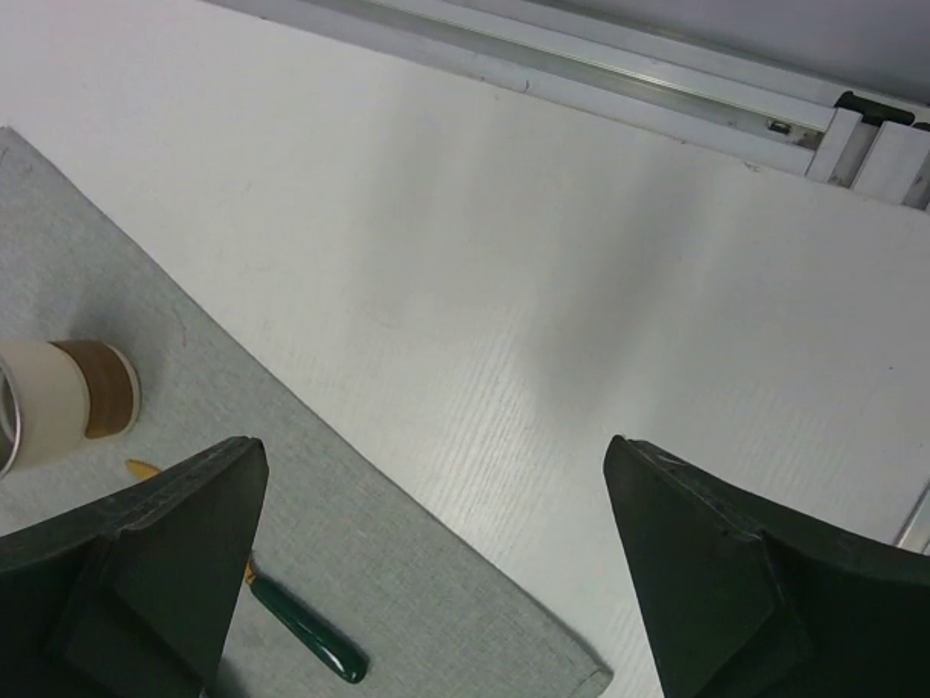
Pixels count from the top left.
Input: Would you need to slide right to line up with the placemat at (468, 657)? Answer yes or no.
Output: yes
